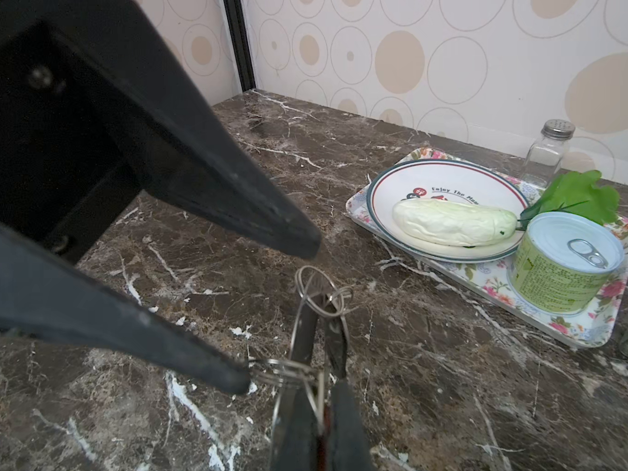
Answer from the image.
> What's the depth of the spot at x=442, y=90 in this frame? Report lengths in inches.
22.4 in
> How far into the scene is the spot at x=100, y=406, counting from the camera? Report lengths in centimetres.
27.5 cm
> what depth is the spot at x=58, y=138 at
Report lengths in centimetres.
8.8 cm
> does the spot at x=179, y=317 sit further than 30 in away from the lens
no
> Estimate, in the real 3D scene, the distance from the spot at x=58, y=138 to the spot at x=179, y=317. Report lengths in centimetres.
27.4 cm
